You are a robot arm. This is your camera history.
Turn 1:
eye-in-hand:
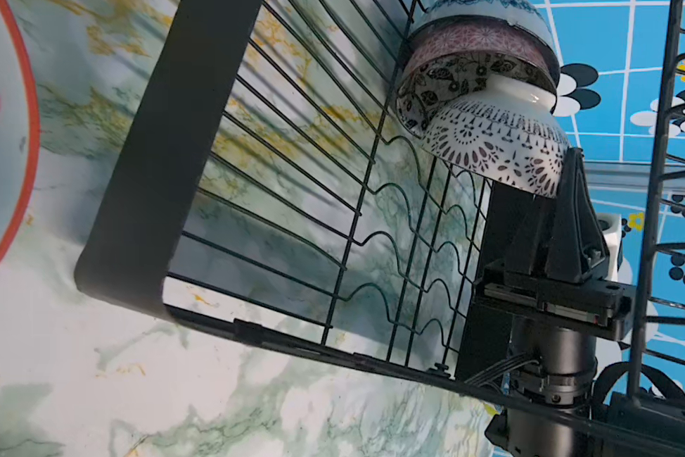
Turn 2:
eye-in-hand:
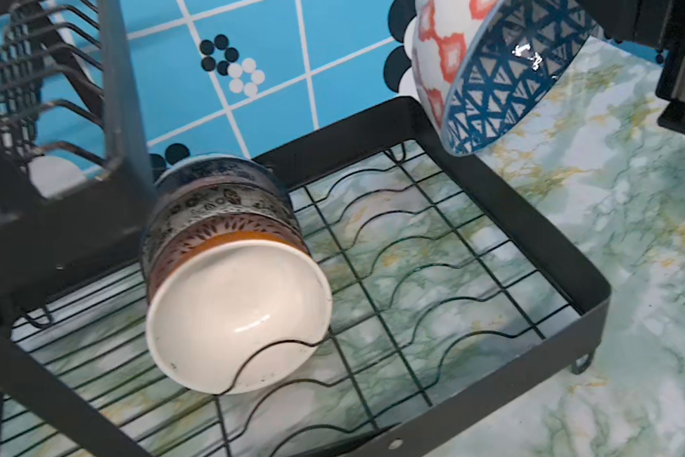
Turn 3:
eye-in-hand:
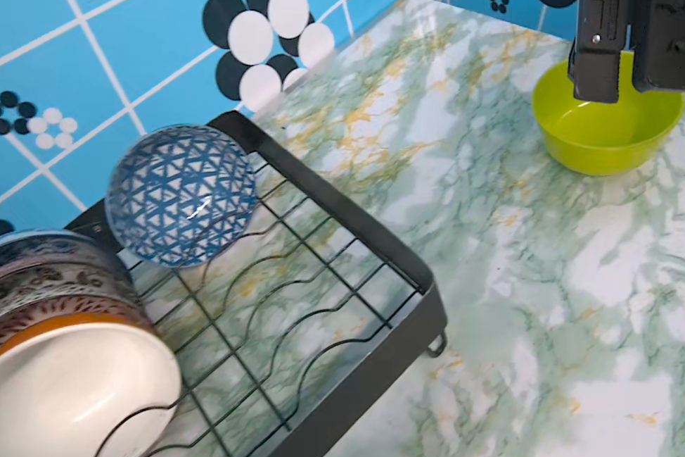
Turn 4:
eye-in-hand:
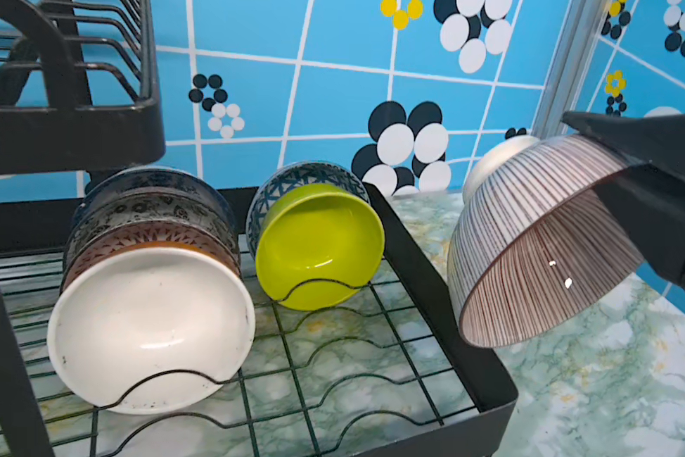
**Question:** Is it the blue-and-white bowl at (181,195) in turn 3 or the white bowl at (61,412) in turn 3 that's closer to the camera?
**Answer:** The white bowl

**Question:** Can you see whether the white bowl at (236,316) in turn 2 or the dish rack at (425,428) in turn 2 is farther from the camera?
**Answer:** The white bowl

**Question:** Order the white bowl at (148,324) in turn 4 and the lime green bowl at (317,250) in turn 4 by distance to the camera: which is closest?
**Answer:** The white bowl

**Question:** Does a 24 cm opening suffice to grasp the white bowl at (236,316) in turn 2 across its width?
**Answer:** Yes

